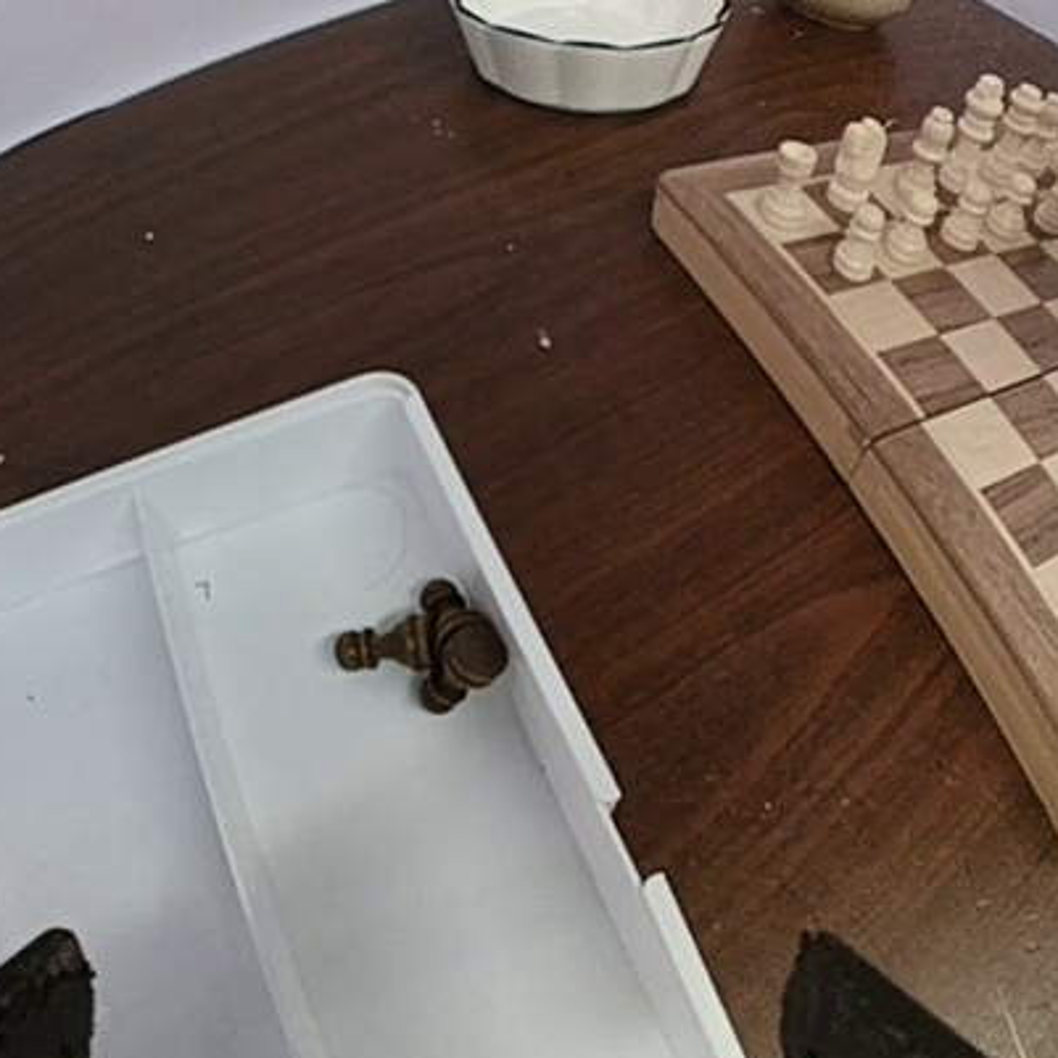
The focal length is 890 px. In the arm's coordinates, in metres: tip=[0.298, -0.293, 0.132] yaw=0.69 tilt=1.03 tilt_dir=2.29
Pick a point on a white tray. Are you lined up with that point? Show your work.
White tray: at (368, 916)
Going straight down, the gripper lands at: (460, 1032)
Offset right in the picture ≈ -0.023 m
Offset up in the picture ≈ 0.029 m
Picture right, in the arm's axes = (cos(yaw), sin(yaw)) = (cos(0.69), sin(0.69)) = (0.771, 0.637)
Picture up, in the arm's axes = (-sin(yaw), cos(yaw)) = (-0.637, 0.771)
Move = offset right × picture right + offset up × picture up = -0.023 × (0.771, 0.637) + 0.029 × (-0.637, 0.771) = (-0.036, 0.008) m
Goal = tip + move = (0.298, -0.293) + (-0.036, 0.008) = (0.262, -0.285) m
Distance to move = √((-0.036)² + 0.008²) = 0.037 m
Lined up (within 0.02 m)? 0.037 ≥ 0.02, so no
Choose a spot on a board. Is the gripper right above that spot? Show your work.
Board: at (1030, 402)
Going straight down, the gripper lands at: (460, 1032)
Offset right in the picture ≈ 0.197 m
Offset up in the picture ≈ 0.171 m
Picture right, in the arm's axes = (cos(yaw), sin(yaw)) = (cos(0.69), sin(0.69)) = (0.771, 0.637)
Picture up, in the arm's axes = (-sin(yaw), cos(yaw)) = (-0.637, 0.771)
Move = offset right × picture right + offset up × picture up = 0.197 × (0.771, 0.637) + 0.171 × (-0.637, 0.771) = (0.043, 0.257) m
Goal = tip + move = (0.298, -0.293) + (0.043, 0.257) = (0.341, -0.036) m
Distance to move = √(0.043² + 0.257²) = 0.261 m
Lined up (within 0.02 m)? 0.261 ≥ 0.02, so no
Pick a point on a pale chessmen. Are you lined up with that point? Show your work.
Pale chessmen: at (856, 254)
Going straight down, the gripper lands at: (460, 1032)
Offset right in the picture ≈ 0.145 m
Offset up in the picture ≈ 0.232 m
Picture right, in the arm's axes = (cos(yaw), sin(yaw)) = (cos(0.69), sin(0.69)) = (0.771, 0.637)
Picture up, in the arm's axes = (-sin(yaw), cos(yaw)) = (-0.637, 0.771)
Move = offset right × picture right + offset up × picture up = 0.145 × (0.771, 0.637) + 0.232 × (-0.637, 0.771) = (-0.036, 0.271) m
Goal = tip + move = (0.298, -0.293) + (-0.036, 0.271) = (0.262, -0.022) m
Distance to move = √((-0.036)² + 0.271²) = 0.273 m
Lined up (within 0.02 m)? 0.273 ≥ 0.02, so no
